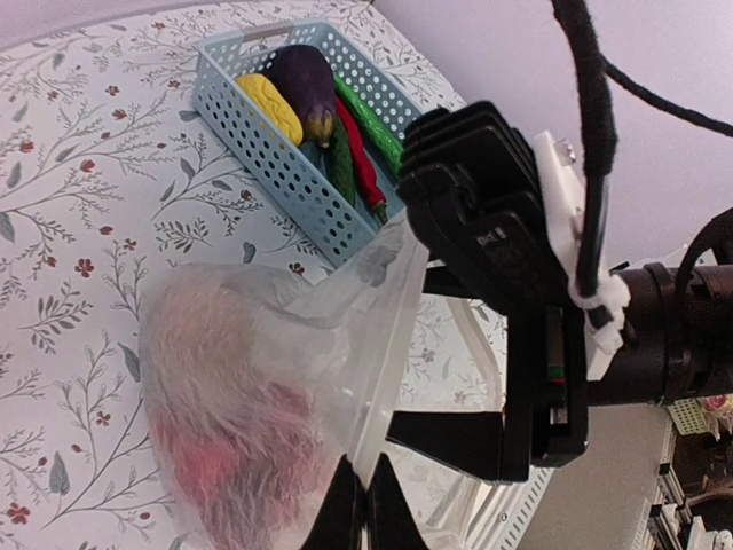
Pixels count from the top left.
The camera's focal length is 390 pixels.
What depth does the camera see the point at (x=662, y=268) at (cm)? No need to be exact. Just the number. 13
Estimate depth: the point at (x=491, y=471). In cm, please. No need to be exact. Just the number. 11
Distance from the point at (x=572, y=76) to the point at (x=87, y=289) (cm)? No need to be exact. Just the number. 81
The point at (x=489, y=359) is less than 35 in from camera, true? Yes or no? yes
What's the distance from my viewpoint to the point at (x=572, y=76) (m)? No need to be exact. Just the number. 0.61
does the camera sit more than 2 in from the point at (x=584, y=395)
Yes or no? yes
